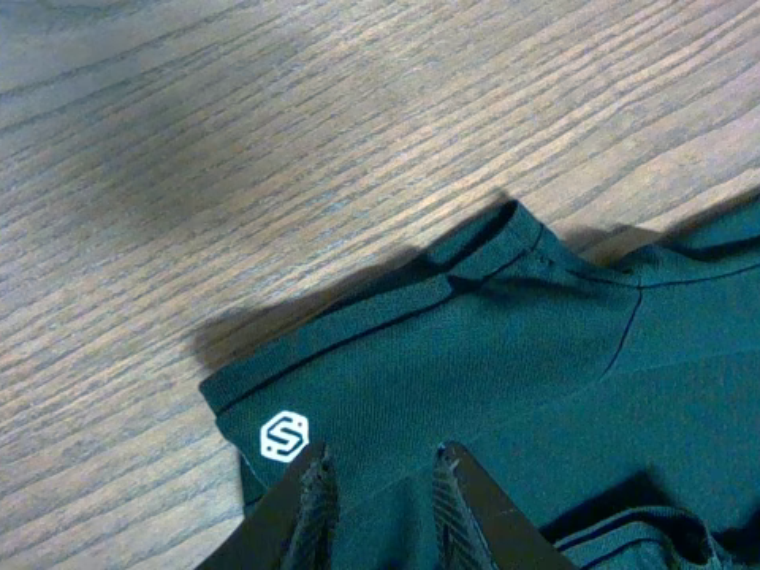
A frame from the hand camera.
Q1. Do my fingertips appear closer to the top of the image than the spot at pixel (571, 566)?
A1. yes

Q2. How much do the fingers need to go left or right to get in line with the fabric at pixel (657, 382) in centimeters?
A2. right 12.5 centimeters

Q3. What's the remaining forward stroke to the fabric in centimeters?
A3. 12.1 centimeters

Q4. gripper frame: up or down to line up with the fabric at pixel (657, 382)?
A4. down

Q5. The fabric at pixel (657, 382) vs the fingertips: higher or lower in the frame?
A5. higher

